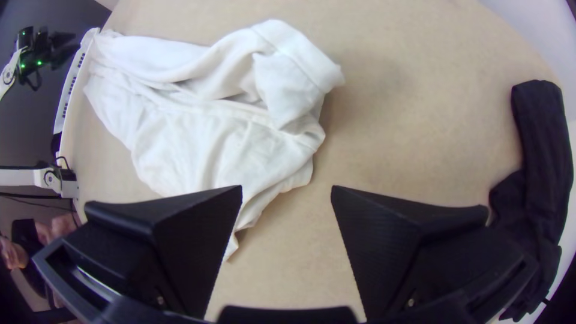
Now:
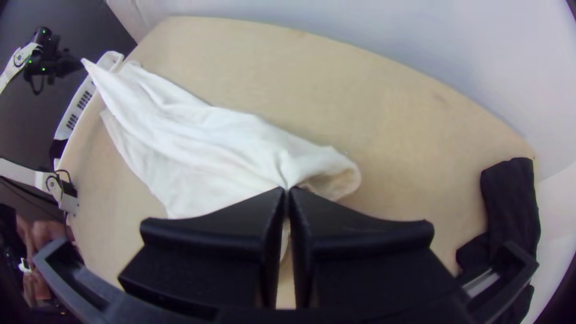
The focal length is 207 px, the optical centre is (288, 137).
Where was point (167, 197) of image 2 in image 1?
[141, 150]
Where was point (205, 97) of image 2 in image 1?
[171, 34]
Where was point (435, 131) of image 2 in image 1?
[448, 32]
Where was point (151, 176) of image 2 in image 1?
[128, 133]
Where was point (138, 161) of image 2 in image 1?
[117, 121]
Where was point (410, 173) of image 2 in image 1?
[424, 81]
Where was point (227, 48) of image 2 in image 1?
out of view
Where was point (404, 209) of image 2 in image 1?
[420, 128]
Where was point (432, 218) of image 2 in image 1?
[457, 144]
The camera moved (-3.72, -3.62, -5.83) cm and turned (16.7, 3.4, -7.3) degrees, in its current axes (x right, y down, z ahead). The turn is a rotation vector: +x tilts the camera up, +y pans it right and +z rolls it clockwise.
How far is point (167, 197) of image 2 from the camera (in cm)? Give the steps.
Same point in image 1: (141, 150)
Lens distortion: too large to triangulate
Estimated depth: about 27.1 cm
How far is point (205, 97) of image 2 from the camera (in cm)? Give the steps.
Same point in image 1: (171, 34)
Lens distortion: too large to triangulate
Estimated depth: about 35.2 cm
